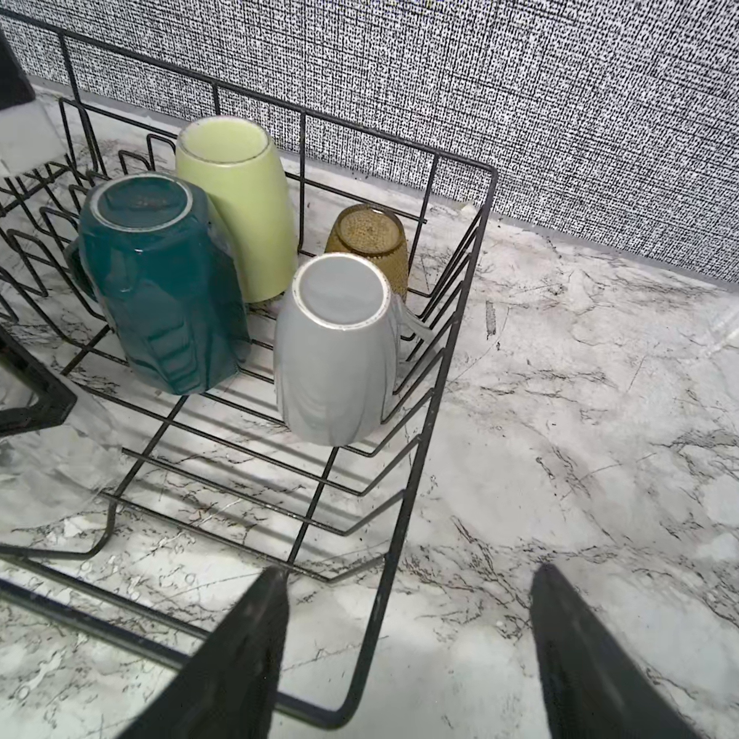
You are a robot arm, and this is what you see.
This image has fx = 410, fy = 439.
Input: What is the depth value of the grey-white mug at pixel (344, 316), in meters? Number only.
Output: 0.212
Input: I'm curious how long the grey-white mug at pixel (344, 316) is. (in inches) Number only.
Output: 4.5
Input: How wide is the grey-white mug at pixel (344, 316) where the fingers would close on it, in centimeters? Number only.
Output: 7.6
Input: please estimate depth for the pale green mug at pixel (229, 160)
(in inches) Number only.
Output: 10.4
